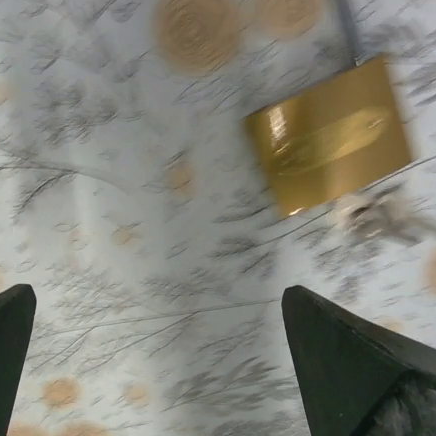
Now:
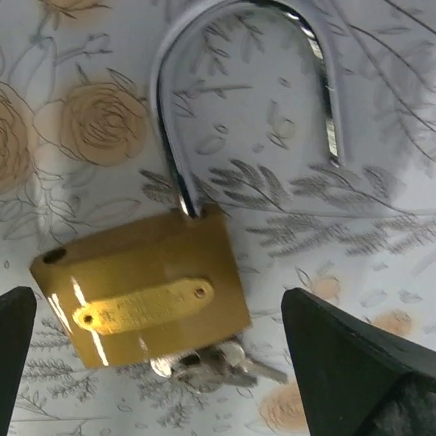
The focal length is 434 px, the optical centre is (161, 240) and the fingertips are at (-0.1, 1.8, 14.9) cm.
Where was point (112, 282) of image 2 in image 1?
[310, 117]
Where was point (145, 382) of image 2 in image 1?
[318, 252]
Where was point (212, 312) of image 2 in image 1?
[380, 149]
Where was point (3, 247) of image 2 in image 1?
[207, 122]
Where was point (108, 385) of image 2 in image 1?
[286, 259]
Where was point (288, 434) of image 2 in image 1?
out of view
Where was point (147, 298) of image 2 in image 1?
[334, 131]
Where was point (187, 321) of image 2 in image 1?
[361, 157]
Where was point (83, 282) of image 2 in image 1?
[288, 119]
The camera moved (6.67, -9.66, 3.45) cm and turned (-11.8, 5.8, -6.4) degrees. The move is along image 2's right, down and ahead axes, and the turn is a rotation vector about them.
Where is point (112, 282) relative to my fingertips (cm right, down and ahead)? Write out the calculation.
Match in image 1: (310, 117)
Lens distortion: small
Corrected for the turn = (310, 117) rotated by (11.8, -5.8, 6.4) degrees = (290, 35)
Disparity in y = 35 − 282 = -247 px
Pixels from centre = 35 − 240 = -205 px
Depth = (focal length × move down − pixels from centre × move ahead) ÷ disparity = (434 × (-9.66) − (-205) × 3.45) ÷ (-247) = (-4192.44 − (-707.25)) ÷ (-247) = -3485.19 ÷ (-247) = 14.1 cm
Right of the camera = (x − centre x) × depth ÷ focal length = (112 − 161) × 14.1 ÷ 434 = -1.6 cm
Down from the camera = (y − centre y) × depth ÷ focal length = (282 − 240) × 14.1 ÷ 434 = 1.4 cm
From the fingertips = (right, down, depth) − fingertips = (-1.6, 1.4, 14.1) − (-0.1, 1.8, 14.9) = (-1.5, -0.4, -0.8) cm
Is that point where the fingertips would close? yes
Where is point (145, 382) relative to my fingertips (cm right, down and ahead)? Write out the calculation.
Match in image 1: (318, 252)
Lens distortion: small
Corrected for the turn = (318, 252) rotated by (11.8, -5.8, 6.4) degrees = (274, 178)
Disparity in y = 178 − 382 = -204 px
Pixels from centre = 178 − 240 = -62 px
Depth = (focal length × move down − pixels from centre × move ahead) ÷ disparity = (434 × (-9.66) − (-62) × 3.45) ÷ (-204) = (-4192.44 − (-213.9)) ÷ (-204) = -3978.54 ÷ (-204) = 19.5 cm
Right of the camera = (x − centre x) × depth ÷ focal length = (145 − 161) × 19.5 ÷ 434 = -0.7 cm
Down from the camera = (y − centre y) × depth ÷ focal length = (382 − 240) × 19.5 ÷ 434 = 6.4 cm
From the fingertips = (right, down, depth) − fingertips = (-0.7, 6.4, 19.5) − (-0.1, 1.8, 14.9) = (-0.6, 4.6, 4.6) cm
Is that point where the fingertips would close? no
